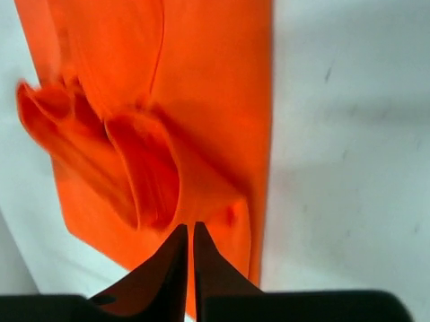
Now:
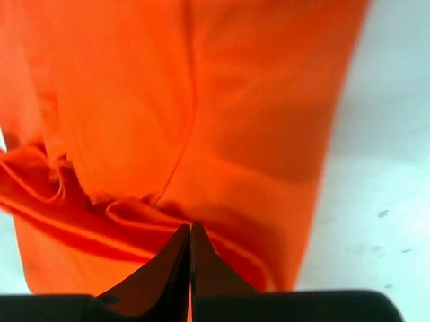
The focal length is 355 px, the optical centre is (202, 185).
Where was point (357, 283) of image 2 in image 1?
[314, 160]
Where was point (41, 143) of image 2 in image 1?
[61, 77]
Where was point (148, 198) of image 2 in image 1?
[139, 104]
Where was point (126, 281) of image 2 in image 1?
on the gripper
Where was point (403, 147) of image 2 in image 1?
[324, 5]
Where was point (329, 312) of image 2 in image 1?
on the gripper
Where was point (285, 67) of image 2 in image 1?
out of view
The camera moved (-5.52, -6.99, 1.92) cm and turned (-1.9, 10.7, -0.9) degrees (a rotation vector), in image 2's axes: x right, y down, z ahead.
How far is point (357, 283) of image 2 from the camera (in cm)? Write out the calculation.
Same point in image 1: (314, 160)
Lens distortion: small
With the camera's turn undone = (314, 160) rotated by (1.9, -10.7, 0.9) degrees = (245, 151)
Shift in y = 151 - 283 = -132 px
Pixels from centre = 151 - 185 = -34 px
Depth = (focal length × move down - pixels from centre × move ahead) / shift = (355 × (-6.99) - (-34) × 1.92) / (-132) = (-2481.45 - (-65.28)) / (-132) = -2416.17 / (-132) = 18.3 cm
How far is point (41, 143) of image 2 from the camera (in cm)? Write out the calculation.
Same point in image 1: (61, 77)
Lens distortion: small
With the camera's turn undone = (61, 77) rotated by (1.9, -10.7, 0.9) degrees = (-23, 49)
Shift in y = 49 - 143 = -94 px
Pixels from centre = 49 - 185 = -136 px
Depth = (focal length × move down - pixels from centre × move ahead) / shift = (355 × (-6.99) - (-136) × 1.92) / (-94) = (-2481.45 - (-261.12)) / (-94) = -2220.33 / (-94) = 23.6 cm
